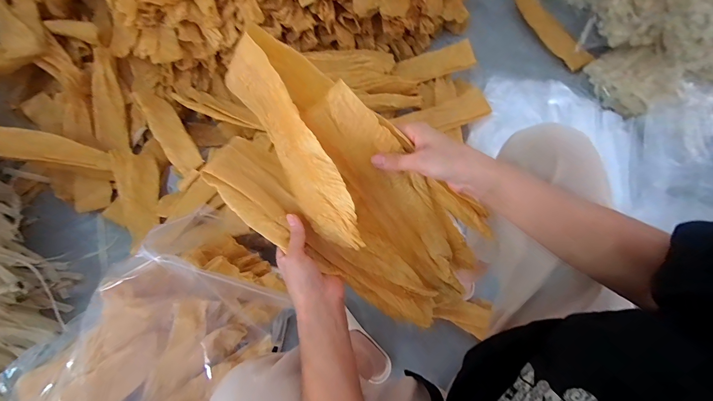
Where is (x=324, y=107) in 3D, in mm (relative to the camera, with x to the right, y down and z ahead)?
(-34, -98, 326)

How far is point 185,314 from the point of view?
489 millimetres

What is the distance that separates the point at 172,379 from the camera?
49.7 cm

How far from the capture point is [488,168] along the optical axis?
0.32 metres

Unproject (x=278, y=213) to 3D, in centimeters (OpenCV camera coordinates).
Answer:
(-9.5, 1.6, 37.5)

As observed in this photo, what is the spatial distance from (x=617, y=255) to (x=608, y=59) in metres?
0.92

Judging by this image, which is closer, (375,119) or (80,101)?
(375,119)

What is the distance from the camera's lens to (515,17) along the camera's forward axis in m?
1.03

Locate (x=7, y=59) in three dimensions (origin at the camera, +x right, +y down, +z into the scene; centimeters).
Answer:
(-89.8, -36.3, 79.4)

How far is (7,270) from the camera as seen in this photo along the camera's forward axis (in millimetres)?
679

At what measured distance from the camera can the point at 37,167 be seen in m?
0.87

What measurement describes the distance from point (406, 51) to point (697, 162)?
79.9 cm

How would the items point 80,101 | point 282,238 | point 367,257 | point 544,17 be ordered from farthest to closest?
1. point 544,17
2. point 80,101
3. point 367,257
4. point 282,238

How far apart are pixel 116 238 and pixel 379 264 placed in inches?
31.16

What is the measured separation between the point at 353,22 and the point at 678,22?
0.82 meters

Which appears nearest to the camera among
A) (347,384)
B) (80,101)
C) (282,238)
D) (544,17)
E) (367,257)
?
(347,384)

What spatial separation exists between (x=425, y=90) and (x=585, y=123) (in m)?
0.44

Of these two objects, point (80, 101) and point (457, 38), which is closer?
point (80, 101)

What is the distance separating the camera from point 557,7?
42.12 inches

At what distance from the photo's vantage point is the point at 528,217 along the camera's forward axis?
1.105ft

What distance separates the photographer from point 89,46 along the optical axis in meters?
0.89

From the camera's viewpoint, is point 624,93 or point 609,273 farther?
point 624,93

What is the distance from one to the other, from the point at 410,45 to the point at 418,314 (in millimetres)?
898
